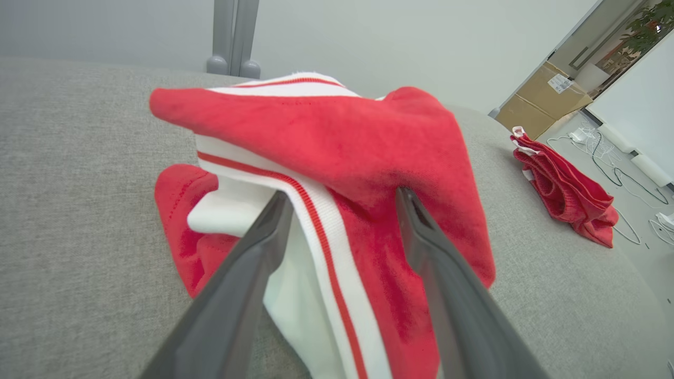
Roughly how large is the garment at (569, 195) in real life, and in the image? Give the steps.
True size ≈ 16.8 cm
Edges: (513, 153), (612, 228)
Size in pixels = sqrt((612 - 513)^2 + (228 - 153)^2) = 124 px
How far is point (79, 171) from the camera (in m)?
0.15
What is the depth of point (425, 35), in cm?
64.6
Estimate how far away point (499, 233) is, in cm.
26.4
